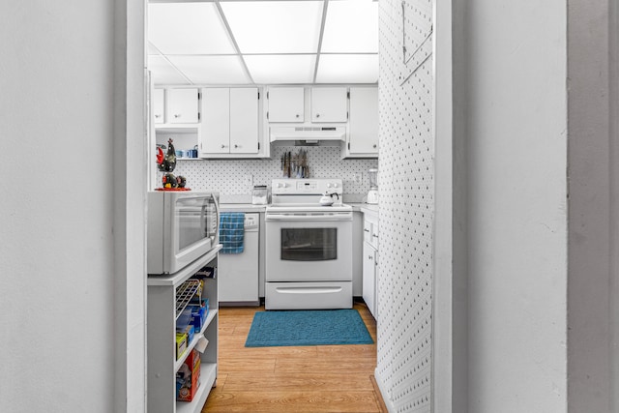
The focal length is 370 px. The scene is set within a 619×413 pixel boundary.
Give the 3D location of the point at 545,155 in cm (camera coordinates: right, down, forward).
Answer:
(35, -8, 55)

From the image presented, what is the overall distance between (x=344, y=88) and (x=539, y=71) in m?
3.33

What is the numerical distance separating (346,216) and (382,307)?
1455mm

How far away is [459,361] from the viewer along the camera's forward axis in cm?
80

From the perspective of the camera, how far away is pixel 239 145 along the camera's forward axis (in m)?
3.73

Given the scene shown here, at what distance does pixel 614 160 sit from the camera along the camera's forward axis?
0.47 m

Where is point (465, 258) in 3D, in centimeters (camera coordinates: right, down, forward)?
(34, 11, 81)

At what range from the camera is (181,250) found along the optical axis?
138 centimetres

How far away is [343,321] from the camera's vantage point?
2.93 metres

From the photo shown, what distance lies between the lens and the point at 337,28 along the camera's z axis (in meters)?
2.51

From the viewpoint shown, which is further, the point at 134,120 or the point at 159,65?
the point at 159,65

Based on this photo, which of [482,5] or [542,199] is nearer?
[542,199]

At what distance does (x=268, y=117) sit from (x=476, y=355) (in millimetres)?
3289

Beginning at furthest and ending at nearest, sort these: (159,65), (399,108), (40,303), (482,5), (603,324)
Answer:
(159,65), (399,108), (482,5), (40,303), (603,324)

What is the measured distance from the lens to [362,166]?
4.02m

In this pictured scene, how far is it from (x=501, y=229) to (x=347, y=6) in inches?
78.7

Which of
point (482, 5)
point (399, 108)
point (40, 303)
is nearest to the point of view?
point (40, 303)

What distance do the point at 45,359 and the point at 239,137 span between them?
325 centimetres

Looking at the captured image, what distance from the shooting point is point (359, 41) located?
2707 millimetres

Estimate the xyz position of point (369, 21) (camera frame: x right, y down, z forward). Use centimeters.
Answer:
(40, -121, 242)

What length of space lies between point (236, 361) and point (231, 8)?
7.09ft

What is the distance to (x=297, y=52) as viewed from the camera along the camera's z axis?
293 centimetres

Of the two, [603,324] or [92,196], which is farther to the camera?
[92,196]
